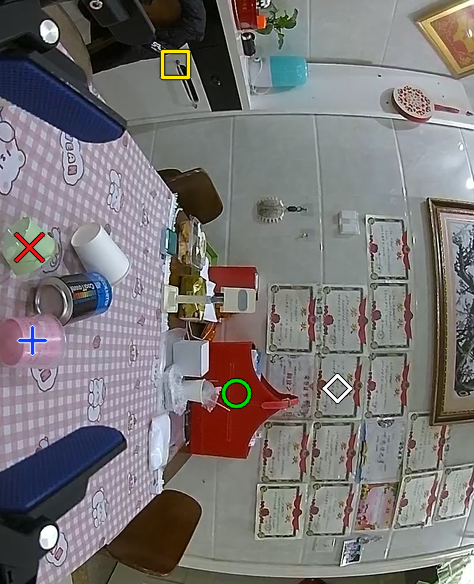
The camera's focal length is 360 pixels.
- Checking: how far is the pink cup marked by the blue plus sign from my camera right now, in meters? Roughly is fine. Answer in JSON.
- {"value_m": 0.34}
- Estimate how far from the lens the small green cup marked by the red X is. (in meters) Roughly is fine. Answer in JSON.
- {"value_m": 0.34}
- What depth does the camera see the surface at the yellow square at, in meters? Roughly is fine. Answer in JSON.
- {"value_m": 1.24}
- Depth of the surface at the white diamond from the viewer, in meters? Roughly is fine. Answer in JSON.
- {"value_m": 1.35}
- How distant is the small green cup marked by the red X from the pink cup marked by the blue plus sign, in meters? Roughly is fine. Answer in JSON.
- {"value_m": 0.10}
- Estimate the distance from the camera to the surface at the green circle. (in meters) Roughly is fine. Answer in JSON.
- {"value_m": 1.18}
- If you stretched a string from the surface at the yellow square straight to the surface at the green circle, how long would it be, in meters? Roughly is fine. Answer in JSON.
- {"value_m": 1.31}
